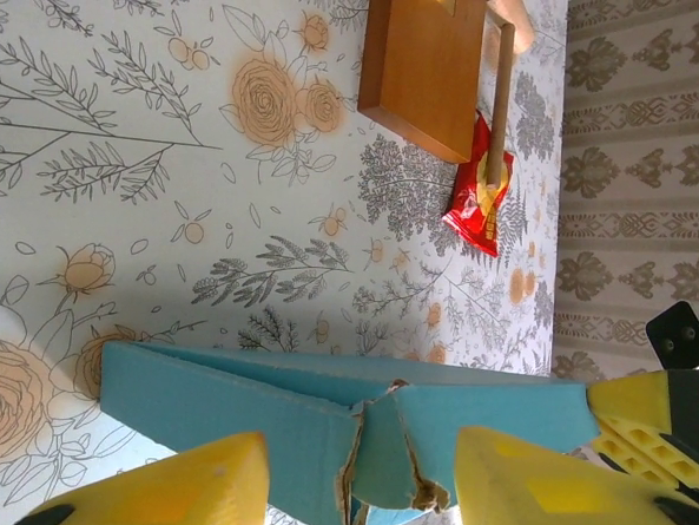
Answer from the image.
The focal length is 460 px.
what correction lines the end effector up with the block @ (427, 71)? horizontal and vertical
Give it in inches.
right 1.8 / up 2.6

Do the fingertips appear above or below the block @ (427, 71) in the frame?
below

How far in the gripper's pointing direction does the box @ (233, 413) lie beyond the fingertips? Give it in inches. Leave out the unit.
1.2

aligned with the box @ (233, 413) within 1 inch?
no

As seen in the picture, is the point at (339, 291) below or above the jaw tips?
above

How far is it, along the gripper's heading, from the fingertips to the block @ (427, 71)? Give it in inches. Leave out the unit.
10.6

